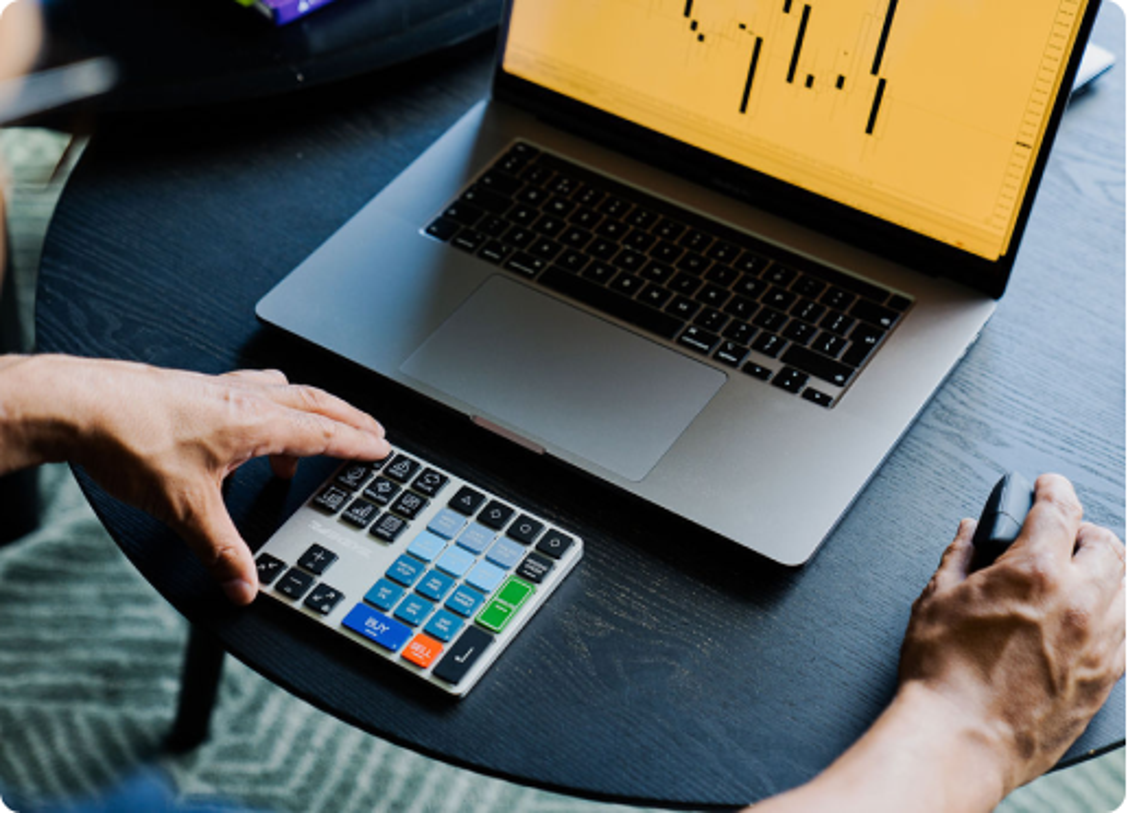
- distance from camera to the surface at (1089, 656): 95.7 cm.
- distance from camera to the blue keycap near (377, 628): 94.6 cm.
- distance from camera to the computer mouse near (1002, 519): 98.3 cm.
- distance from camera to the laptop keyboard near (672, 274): 111.6 cm.
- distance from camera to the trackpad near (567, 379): 105.9 cm.
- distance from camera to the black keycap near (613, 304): 110.0 cm.
